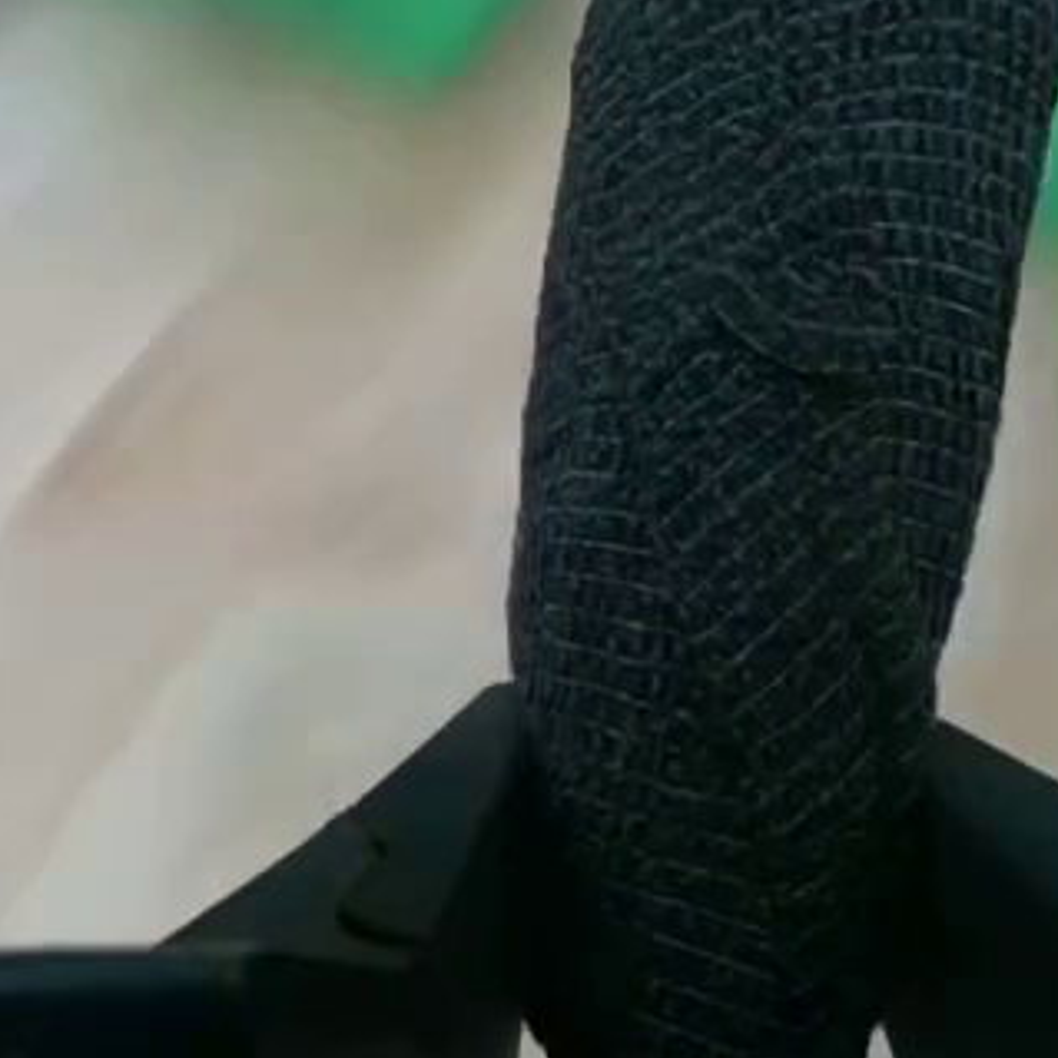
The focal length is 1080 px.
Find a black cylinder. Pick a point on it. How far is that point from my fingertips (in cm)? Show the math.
Where the fingertips would meet: at (681, 714), depth ≈ 11.0 cm
Black cylinder: at (791, 485), depth ≈ 8.2 cm
Forward = object depth - fingertip depth = 8.2 - 11.0 = -2.8 cm
Right of the fingertips ≈ 0.6 cm
Down from the fingertips ≈ -2.2 cm
Distance = √(forward² + right² + down²) = √((-2.8)² + 0.6² + (-2.2)²) = 3.6 cm
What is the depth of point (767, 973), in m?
0.080
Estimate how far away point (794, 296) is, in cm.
8.3
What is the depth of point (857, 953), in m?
0.081
